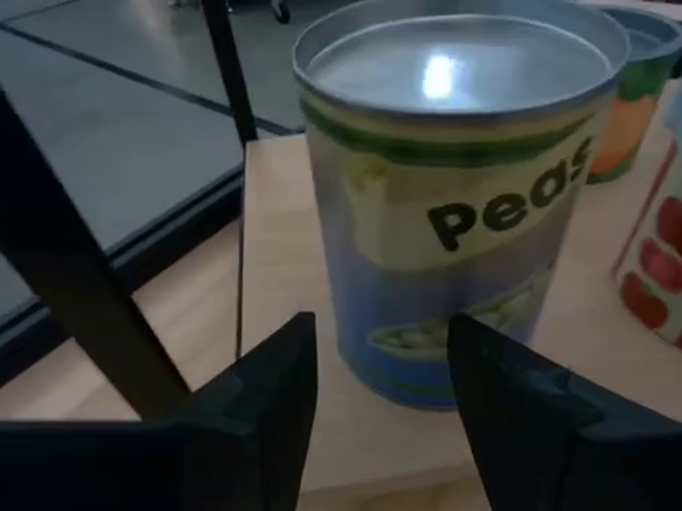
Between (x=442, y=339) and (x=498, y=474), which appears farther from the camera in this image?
(x=442, y=339)

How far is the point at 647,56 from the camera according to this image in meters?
0.171

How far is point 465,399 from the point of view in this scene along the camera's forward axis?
0.309 ft

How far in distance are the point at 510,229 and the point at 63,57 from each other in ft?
12.083

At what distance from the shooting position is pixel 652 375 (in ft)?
0.461

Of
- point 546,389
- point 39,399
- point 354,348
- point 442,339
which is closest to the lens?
point 546,389

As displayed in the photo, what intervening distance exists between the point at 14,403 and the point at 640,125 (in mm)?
300

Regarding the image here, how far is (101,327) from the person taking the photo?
0.208 ft

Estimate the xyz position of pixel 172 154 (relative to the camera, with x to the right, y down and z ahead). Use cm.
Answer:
(-73.7, -44.4, 202.8)

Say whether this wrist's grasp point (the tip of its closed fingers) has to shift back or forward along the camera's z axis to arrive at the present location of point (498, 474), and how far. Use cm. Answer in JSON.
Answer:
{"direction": "back", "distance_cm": 2.9}

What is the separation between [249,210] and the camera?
0.721 ft

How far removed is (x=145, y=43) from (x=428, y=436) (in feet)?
11.623

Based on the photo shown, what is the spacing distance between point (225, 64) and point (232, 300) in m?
0.121

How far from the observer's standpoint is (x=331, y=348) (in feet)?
0.530

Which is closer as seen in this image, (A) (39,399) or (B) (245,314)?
(B) (245,314)

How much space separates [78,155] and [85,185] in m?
0.276

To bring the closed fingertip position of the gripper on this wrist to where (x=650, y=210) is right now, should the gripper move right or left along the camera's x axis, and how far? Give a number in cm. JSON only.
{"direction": "right", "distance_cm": 8.5}

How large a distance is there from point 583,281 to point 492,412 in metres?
0.111

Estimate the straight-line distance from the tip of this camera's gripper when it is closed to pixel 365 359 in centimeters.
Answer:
2.6

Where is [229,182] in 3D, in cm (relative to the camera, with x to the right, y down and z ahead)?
(-7.0, -4.6, 29.1)

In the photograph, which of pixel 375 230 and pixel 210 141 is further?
pixel 210 141

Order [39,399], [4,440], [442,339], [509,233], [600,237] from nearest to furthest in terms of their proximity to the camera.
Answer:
[4,440] < [509,233] < [442,339] < [600,237] < [39,399]

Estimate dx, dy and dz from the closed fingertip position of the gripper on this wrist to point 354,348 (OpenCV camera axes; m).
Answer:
(-0.008, 0.007, 0.025)

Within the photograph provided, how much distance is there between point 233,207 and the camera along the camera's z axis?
0.287 metres

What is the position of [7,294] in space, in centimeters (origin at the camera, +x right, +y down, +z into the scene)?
(-107.5, 12.6, 148.9)

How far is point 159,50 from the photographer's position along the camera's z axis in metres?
2.970

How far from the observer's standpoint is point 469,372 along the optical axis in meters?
0.092
